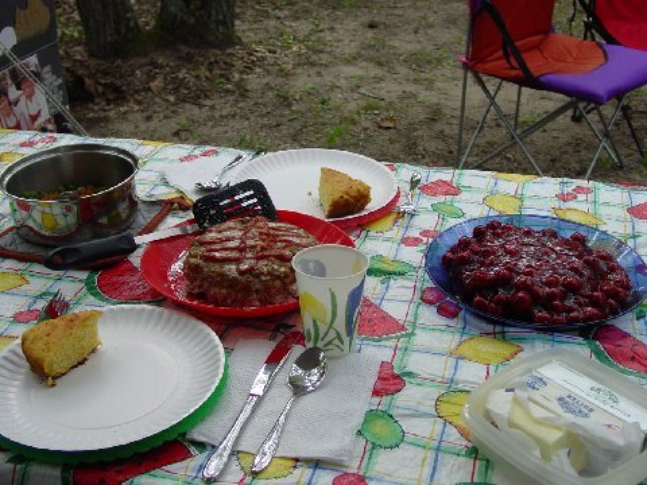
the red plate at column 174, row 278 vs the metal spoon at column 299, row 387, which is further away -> The red plate.
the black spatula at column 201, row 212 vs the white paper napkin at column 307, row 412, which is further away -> The black spatula.
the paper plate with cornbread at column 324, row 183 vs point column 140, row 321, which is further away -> The paper plate with cornbread at column 324, row 183.
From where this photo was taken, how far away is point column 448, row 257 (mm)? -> 1253 millimetres.
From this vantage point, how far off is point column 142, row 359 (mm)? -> 1137 millimetres.
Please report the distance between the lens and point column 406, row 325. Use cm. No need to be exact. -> 120 centimetres.
